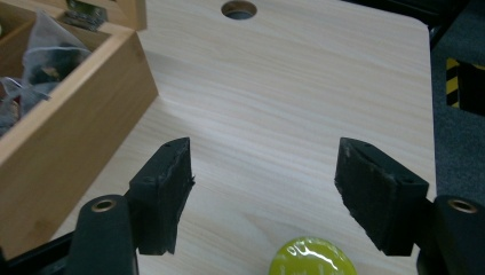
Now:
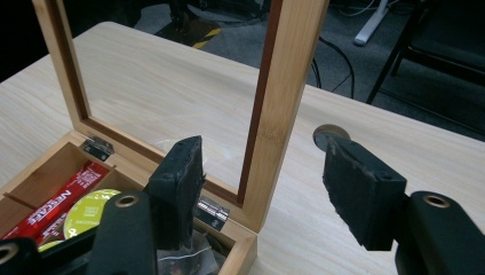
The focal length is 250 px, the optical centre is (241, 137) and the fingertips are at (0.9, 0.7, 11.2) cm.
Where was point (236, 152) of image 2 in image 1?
out of view
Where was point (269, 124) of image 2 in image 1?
out of view
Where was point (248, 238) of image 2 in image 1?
[126, 32]
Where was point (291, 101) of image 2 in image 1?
out of view
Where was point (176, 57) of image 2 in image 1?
out of view
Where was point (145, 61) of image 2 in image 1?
out of view
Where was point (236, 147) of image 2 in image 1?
out of view
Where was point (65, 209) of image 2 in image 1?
out of view
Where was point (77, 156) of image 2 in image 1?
out of view
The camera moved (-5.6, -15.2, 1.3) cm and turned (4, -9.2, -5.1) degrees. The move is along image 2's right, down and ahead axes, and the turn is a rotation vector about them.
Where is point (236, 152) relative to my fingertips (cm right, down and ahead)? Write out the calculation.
In image 1: out of view, so can't triangulate
Depth ~ 18.6 cm
Right of the camera = (x - centre x) * depth / focal length = (236 - 241) * 18.6 / 250 = -0.4 cm
Down from the camera = (y - centre y) * depth / focal length = (152 - 137) * 18.6 / 250 = 1.1 cm
From the fingertips = (right, down, depth) - fingertips = (-0.4, 1.1, 18.6) - (0.9, 0.7, 11.2) = (-1.3, 0.4, 7.4) cm
Would closing now pinch that exact spot? no
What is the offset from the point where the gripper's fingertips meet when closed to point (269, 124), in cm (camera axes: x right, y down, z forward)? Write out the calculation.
In image 1: out of view, so can't triangulate
Depth ~ 14.5 cm
Right of the camera = (x - centre x) * depth / focal length = (269 - 241) * 14.5 / 250 = 1.6 cm
Down from the camera = (y - centre y) * depth / focal length = (124 - 137) * 14.5 / 250 = -0.8 cm
From the fingertips = (right, down, depth) - fingertips = (1.6, -0.8, 14.5) - (0.9, 0.7, 11.2) = (0.7, -1.5, 3.3) cm
Would closing now pinch that exact spot? no
